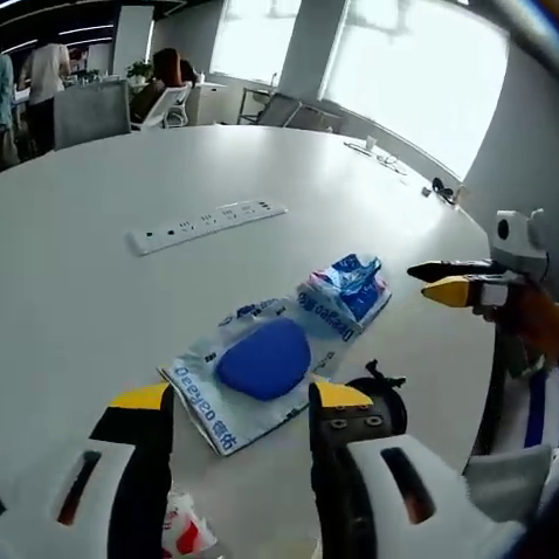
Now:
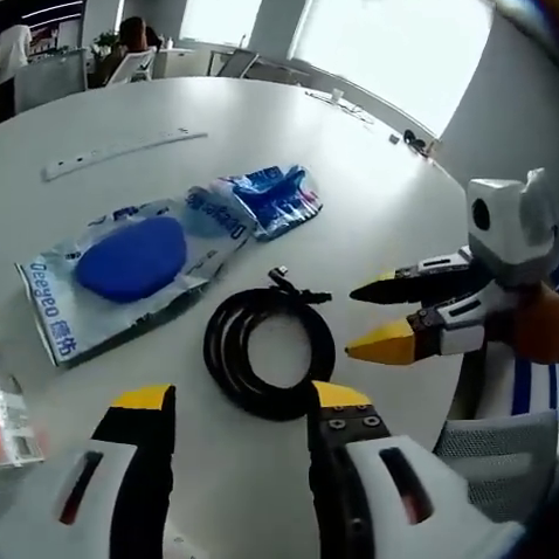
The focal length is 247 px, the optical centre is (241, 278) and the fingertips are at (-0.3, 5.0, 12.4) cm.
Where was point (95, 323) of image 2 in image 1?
[249, 420]
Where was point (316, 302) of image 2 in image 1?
[396, 385]
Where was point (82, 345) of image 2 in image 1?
[242, 440]
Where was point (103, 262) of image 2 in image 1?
[245, 365]
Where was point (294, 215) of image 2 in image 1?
[374, 308]
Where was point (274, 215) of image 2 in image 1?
[363, 311]
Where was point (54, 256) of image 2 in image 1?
[194, 360]
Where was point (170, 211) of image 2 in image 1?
[287, 311]
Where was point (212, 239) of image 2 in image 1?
[327, 340]
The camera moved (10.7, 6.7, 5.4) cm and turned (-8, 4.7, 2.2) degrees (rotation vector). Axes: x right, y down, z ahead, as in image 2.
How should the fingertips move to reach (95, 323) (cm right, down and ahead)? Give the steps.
Match in image 1: (249, 420)
Lens distortion: too large to triangulate
Depth by eye ≈ 16.7 cm
Right of the camera ≈ -11.5 cm
Down from the camera ≈ 3.5 cm
Offset = (right, down, depth) − fingertips = (-11.5, 3.5, 16.7) − (-0.3, 5.0, 12.4) = (-11.2, -1.5, 4.3) cm
Between the fingers? no
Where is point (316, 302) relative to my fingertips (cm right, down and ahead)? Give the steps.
Match in image 1: (396, 385)
Lens distortion: too large to triangulate
Depth by eye ≈ 21.5 cm
Right of the camera ≈ 6.7 cm
Down from the camera ≈ 2.2 cm
Offset = (right, down, depth) − fingertips = (6.7, 2.2, 21.5) − (-0.3, 5.0, 12.4) = (7.0, -2.8, 9.1) cm
Between the fingers? no
